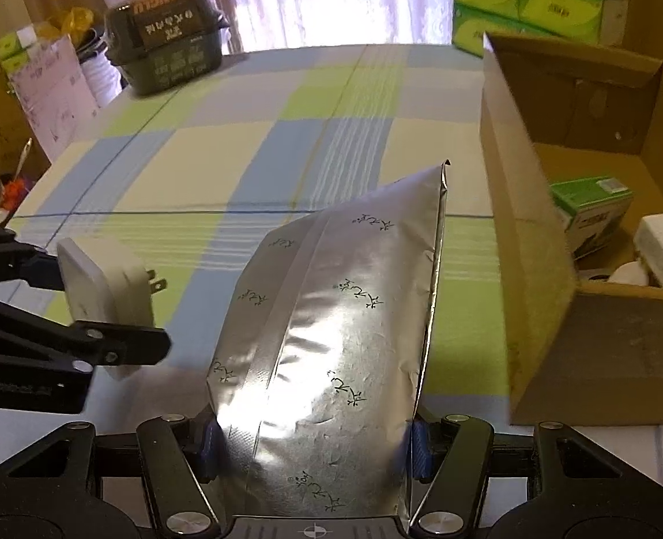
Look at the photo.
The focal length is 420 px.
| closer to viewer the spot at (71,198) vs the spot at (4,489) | the spot at (4,489) |
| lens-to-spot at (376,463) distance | 9.9 centimeters |
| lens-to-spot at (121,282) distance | 17.4 centimeters |
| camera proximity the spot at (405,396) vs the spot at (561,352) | the spot at (405,396) |
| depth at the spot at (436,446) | 9.2 centimeters |
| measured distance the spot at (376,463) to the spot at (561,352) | 12.4 centimeters |
